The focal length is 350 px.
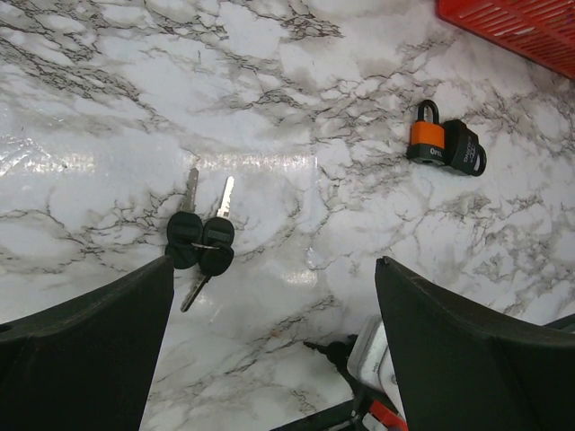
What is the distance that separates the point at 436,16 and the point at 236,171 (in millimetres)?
316

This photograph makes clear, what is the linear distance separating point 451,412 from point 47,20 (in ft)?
0.99

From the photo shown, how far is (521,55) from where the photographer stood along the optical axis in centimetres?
50.2

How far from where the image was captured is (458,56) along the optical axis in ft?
1.43

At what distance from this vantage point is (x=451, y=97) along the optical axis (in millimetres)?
432

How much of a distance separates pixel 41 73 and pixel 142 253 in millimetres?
137

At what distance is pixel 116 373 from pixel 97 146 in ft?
0.64

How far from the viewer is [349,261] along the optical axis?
0.36 m

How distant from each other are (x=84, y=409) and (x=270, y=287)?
23.8cm

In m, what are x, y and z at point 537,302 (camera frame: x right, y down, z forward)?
(0.401, 0.133, 0.563)

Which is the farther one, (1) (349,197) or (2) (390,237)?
(2) (390,237)

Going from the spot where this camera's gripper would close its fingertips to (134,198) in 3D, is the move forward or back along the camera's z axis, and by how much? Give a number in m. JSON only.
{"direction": "forward", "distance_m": 0.110}

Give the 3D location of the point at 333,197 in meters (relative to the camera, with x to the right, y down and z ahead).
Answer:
(0.043, -0.022, 0.350)

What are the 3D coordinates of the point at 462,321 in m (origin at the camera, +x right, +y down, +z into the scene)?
(0.039, 0.023, 0.079)

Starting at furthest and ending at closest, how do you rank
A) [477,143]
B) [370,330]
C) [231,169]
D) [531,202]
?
[531,202], [477,143], [231,169], [370,330]

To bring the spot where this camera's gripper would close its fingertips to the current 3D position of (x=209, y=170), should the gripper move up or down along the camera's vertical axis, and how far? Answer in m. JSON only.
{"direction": "up", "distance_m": 0.059}

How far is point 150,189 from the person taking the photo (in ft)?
0.87

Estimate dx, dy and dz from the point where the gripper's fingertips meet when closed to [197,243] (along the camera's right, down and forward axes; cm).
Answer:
(-6.5, 0.0, 12.0)

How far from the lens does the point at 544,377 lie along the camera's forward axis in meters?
0.05

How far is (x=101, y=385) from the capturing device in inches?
3.58

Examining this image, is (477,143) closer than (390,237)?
No

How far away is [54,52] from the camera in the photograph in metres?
0.23

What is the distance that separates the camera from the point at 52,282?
0.24 meters

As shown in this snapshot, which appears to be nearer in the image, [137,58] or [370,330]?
[370,330]

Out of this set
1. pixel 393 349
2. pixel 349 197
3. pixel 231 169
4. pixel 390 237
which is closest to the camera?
pixel 393 349

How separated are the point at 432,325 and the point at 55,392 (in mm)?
88

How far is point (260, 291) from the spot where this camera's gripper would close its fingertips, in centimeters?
17.3
